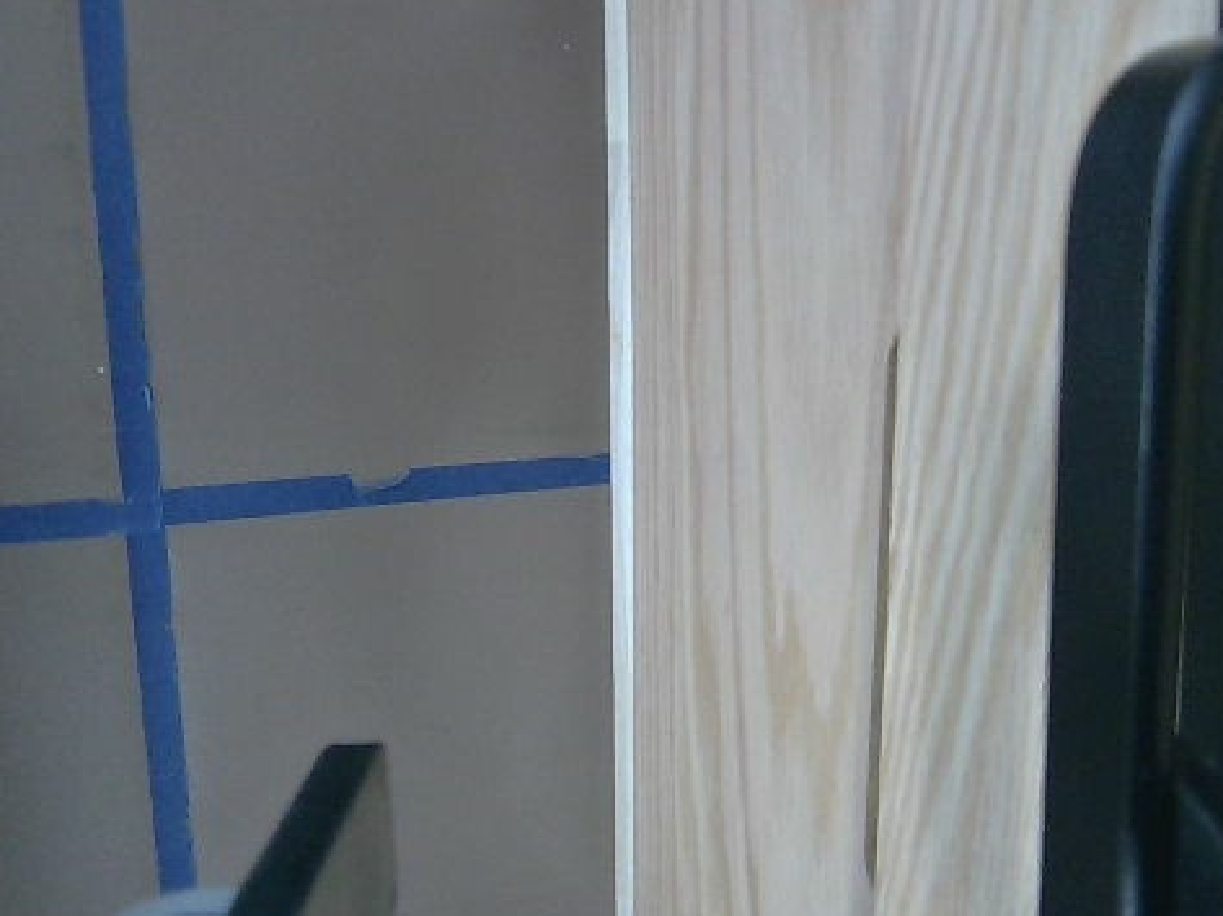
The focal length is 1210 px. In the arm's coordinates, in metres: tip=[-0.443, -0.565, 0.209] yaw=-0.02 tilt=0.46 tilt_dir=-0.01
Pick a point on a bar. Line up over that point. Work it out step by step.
Bar: pixel (1107, 513)
Where the gripper would land: (401, 497)
Offset right in the image ~ 0.021 m
Offset up in the image ~ 0.041 m
Image right, in the arm's axes = (cos(yaw), sin(yaw)) = (cos(-0.02), sin(-0.02)) = (1.000, -0.020)
Image up, in the arm's axes = (-sin(yaw), cos(yaw)) = (0.020, 1.000)
Move = offset right * image right + offset up * image up = 0.021 * (1.000, -0.020) + 0.041 * (0.020, 1.000) = (0.022, 0.041) m
New position = tip + move = (-0.443, -0.565) + (0.022, 0.041) = (-0.421, -0.524) m
Distance to move = sqrt(0.022**2 + 0.041**2) = 0.047 m
Already lined up (within 0.02 m)? 0.047 >= 0.02, so no
